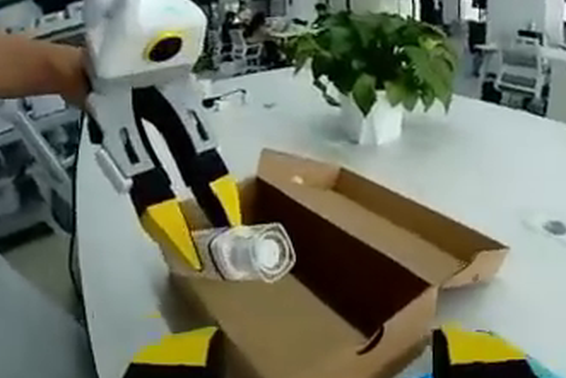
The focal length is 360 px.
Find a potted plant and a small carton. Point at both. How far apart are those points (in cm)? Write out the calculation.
Potted plant: at (387, 62), depth ~ 67.9 cm
Small carton: at (318, 336), depth ~ 33.3 cm
Difference across the image ~ 40.2 cm
Depth difference = 67.9 - 33.3 = 34.6 cm
Distance = sqrt(difference across the image**2 + depth difference**2) = sqrt(40.2**2 + 34.6**2) = 53.0 cm
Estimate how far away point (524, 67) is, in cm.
278.0
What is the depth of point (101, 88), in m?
0.192
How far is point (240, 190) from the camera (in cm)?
46.1
